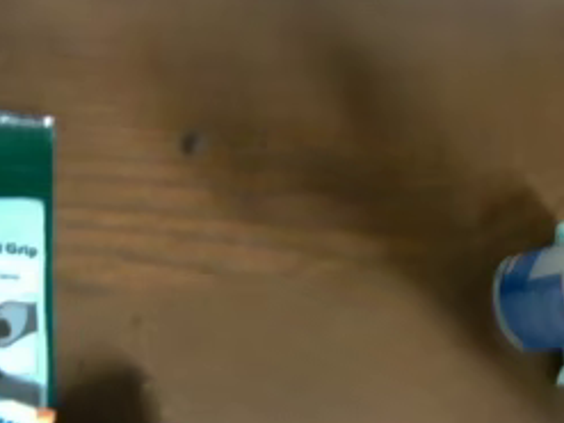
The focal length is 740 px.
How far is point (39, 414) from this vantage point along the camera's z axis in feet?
1.076

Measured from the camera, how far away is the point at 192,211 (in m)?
0.437

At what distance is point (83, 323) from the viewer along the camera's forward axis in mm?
384

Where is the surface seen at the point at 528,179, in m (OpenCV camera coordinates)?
(0.206, -0.026, 0.627)

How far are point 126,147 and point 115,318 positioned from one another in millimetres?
98

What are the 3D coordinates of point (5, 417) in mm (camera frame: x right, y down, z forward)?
(-120, 89, 315)

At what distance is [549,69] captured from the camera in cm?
68.0

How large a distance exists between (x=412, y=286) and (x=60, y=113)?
26.5cm

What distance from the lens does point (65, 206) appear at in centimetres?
39.3

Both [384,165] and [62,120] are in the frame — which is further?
[384,165]

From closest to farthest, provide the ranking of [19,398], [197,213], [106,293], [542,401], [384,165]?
[19,398]
[106,293]
[197,213]
[384,165]
[542,401]

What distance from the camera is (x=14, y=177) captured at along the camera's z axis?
0.374 m

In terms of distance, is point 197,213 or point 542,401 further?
point 542,401

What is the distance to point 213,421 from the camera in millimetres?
413

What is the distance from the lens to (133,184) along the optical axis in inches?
16.50

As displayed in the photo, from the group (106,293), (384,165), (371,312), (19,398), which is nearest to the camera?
(19,398)

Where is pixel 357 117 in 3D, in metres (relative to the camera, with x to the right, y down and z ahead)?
(0.053, -0.066, 0.531)

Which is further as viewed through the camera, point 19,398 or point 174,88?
point 174,88

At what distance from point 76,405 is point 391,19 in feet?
1.214

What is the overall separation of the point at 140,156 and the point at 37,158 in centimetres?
6.2

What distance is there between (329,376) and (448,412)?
0.351 feet

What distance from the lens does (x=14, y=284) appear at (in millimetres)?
356

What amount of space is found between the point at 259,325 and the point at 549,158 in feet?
1.116
